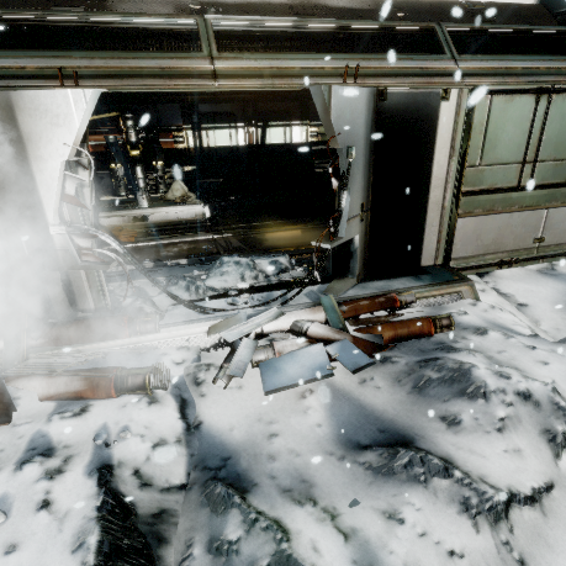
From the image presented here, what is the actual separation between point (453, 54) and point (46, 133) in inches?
222

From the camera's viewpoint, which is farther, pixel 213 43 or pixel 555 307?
pixel 555 307

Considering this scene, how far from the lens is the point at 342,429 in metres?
3.85

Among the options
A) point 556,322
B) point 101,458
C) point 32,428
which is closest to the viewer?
point 101,458

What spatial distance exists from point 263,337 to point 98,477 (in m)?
2.64

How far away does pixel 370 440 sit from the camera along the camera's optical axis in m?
3.63

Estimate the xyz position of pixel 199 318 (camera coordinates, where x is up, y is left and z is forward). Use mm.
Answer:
(-494, 1112, 5288)

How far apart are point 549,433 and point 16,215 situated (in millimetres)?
5868

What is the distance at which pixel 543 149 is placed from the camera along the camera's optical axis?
625 centimetres

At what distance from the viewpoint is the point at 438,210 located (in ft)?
20.9

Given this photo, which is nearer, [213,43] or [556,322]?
[213,43]

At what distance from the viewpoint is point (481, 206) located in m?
6.37

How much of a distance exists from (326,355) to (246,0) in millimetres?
6074

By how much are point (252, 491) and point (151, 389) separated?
1600 millimetres

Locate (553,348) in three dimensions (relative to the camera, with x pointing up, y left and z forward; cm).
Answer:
(-75, -308, 435)

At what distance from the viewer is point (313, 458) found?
3.53 m

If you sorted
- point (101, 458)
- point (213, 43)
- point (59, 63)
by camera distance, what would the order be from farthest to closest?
1. point (213, 43)
2. point (59, 63)
3. point (101, 458)

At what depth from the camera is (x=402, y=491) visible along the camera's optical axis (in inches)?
117

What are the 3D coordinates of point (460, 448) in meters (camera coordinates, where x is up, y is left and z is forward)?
(-1.46, -1.56, 3.34)

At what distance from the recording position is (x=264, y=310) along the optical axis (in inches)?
214

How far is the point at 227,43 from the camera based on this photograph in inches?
370

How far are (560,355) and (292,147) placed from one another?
11.1 meters

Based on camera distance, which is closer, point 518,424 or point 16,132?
point 518,424
